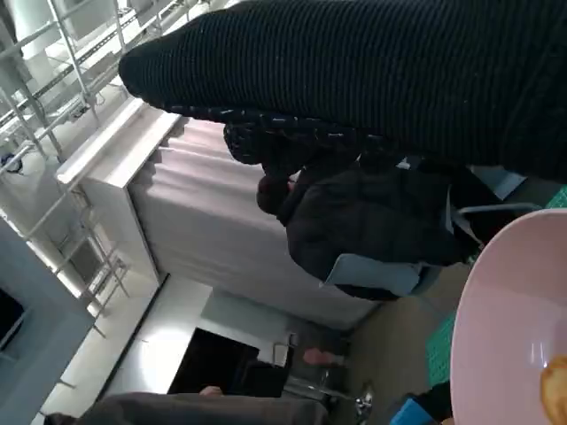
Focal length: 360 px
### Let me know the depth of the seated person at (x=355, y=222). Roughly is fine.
1161 mm

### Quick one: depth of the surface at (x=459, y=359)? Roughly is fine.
283 mm

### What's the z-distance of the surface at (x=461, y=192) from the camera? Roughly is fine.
1416 mm

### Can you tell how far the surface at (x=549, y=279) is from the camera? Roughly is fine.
260 mm

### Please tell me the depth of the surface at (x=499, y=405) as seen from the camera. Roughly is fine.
263 mm

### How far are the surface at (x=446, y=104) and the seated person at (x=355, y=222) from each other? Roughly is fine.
1118 mm

